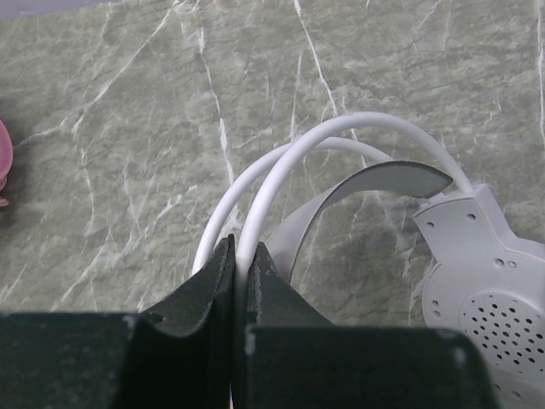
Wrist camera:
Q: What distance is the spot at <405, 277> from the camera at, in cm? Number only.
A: 27.7
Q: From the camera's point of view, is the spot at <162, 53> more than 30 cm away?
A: Yes
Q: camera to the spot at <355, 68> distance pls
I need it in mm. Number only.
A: 343
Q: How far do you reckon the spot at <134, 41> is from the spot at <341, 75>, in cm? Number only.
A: 21.3
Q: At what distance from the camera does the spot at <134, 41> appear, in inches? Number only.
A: 15.1
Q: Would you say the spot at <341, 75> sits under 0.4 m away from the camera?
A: Yes
